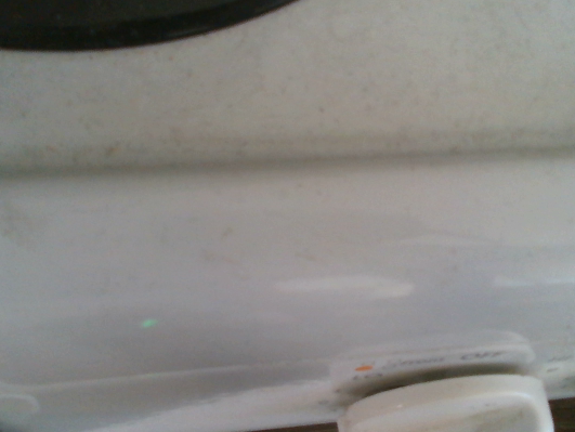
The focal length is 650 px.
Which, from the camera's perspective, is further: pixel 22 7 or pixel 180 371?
pixel 180 371

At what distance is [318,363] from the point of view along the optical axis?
0.428 ft

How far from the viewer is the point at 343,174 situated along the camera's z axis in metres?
0.103

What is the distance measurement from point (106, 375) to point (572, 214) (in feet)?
0.278

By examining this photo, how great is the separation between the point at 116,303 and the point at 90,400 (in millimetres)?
42

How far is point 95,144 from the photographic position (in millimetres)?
105

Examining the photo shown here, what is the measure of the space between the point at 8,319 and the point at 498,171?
8.0cm

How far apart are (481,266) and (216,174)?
4.5 cm

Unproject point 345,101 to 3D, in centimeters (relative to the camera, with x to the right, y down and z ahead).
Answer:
(1.0, -2.0, 11.2)

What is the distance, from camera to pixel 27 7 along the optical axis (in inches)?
3.97

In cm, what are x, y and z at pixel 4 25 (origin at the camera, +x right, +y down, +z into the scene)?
(-4.3, -2.9, 10.1)

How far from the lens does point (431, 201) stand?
4.12 inches

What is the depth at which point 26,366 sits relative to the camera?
0.110 m

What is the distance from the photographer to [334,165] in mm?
105

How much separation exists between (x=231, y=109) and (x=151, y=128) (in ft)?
0.044

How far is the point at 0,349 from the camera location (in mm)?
103

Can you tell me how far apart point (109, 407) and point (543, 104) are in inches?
4.13

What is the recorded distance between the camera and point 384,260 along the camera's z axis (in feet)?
0.342

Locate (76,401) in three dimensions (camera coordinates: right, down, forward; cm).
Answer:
(-4.2, 3.7, 13.1)

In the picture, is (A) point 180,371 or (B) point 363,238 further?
(A) point 180,371
